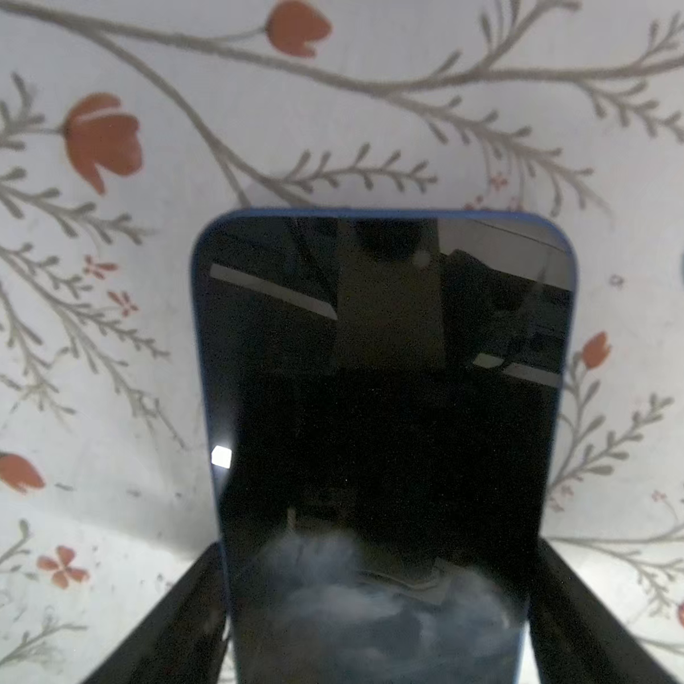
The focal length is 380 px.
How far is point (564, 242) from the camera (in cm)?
7.1
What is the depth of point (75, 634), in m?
0.10
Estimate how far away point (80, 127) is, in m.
0.07
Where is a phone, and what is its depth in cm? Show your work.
Position in the image: (318, 321)
Edges: (210, 447), (551, 447)
Size in the image = 551 − 210 = 341 px
True size ≈ 7.0 cm
Depth = focal length × true size / size in the image = 380 × 7.0 / 341 = 7.8 cm
